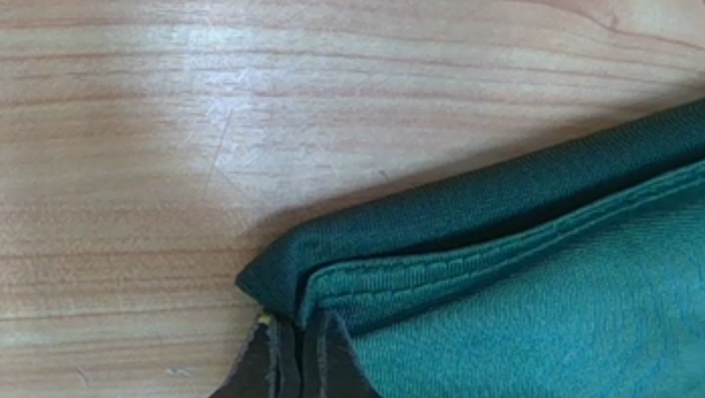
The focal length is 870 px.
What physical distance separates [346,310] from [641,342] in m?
0.068

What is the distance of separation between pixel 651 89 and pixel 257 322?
8.7 centimetres

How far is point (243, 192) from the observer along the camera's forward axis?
142mm

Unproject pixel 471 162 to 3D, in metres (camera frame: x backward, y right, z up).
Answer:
(-0.157, 0.021, 0.006)

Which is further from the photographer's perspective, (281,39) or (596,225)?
(596,225)

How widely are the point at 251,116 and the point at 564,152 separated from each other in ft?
0.197

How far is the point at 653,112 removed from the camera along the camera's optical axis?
16.9 cm

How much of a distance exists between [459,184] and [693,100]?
0.052 meters

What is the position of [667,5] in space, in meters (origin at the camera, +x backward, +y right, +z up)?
(-0.162, 0.057, 0.035)

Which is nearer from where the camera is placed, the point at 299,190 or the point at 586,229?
the point at 299,190

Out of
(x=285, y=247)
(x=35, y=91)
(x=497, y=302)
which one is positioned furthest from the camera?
(x=497, y=302)

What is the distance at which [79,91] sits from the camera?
127 millimetres

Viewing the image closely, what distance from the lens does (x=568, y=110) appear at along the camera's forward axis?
16.1 cm

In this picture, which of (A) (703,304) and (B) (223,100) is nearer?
(B) (223,100)

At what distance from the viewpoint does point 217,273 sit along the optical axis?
14.5cm

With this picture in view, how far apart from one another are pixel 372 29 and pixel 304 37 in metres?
0.012

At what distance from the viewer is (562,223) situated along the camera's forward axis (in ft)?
0.547

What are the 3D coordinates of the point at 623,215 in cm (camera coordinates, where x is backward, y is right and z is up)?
(-17.3, 5.2, -0.3)

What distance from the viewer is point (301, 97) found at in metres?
0.141

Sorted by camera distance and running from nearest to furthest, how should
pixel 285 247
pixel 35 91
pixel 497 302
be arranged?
pixel 35 91
pixel 285 247
pixel 497 302

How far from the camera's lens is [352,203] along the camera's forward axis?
151 millimetres

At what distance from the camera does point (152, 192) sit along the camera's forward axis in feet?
0.448

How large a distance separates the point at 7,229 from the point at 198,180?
3.0cm
